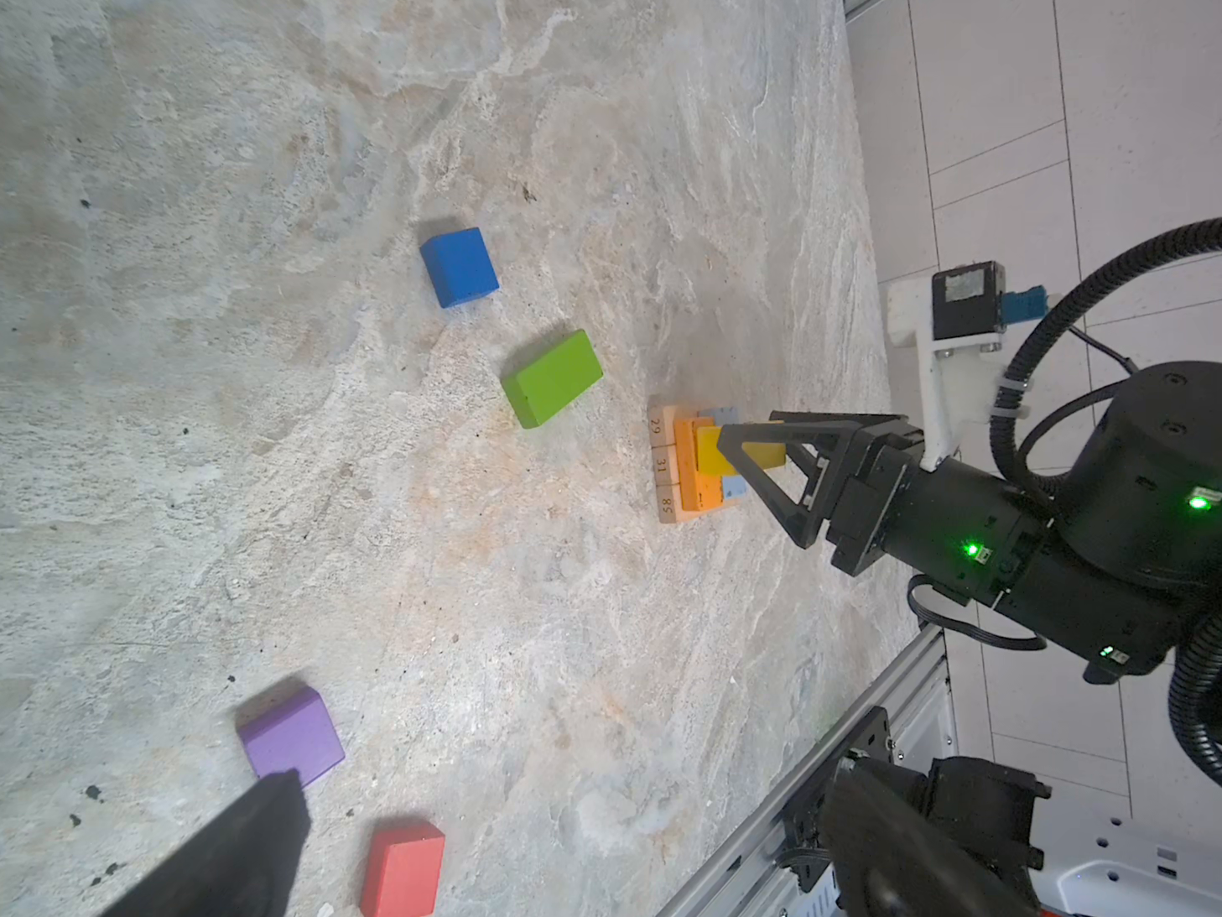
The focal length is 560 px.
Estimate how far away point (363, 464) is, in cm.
25.9
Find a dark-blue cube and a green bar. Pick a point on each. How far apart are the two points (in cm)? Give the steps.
Dark-blue cube: pixel (453, 254), depth ≈ 28.0 cm
Green bar: pixel (548, 384), depth ≈ 31.6 cm
Gap in the image plane ≈ 7.2 cm
Depth gap = 31.6 - 28.0 = 3.6 cm
Total distance = sqrt(gap in the image plane^2 + depth gap^2) = sqrt(7.2^2 + 3.6^2) = 8.0 cm
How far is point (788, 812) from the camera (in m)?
0.47
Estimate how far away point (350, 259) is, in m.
0.26
